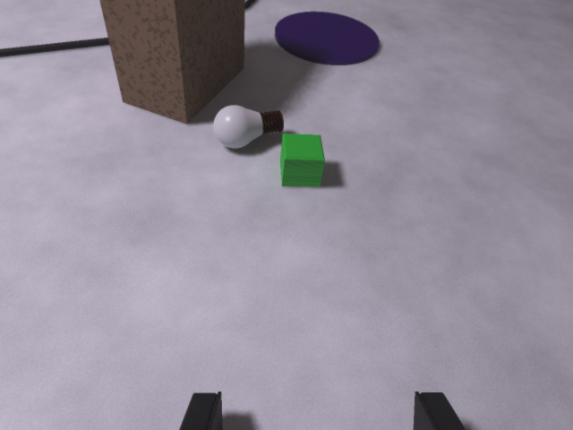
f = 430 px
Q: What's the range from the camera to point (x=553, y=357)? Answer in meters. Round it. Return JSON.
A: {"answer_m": 0.19}
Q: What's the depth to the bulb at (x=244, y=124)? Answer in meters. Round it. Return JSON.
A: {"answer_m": 0.25}
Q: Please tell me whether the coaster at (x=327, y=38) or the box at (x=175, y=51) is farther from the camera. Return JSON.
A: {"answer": "coaster"}
